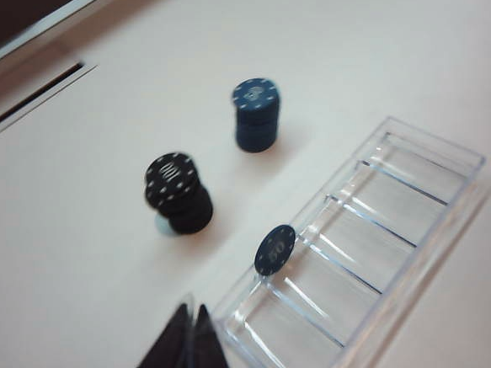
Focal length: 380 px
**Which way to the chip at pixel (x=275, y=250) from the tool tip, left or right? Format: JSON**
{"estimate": "right"}

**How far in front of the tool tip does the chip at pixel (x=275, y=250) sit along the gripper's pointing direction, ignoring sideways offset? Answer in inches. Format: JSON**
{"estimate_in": 5.2}

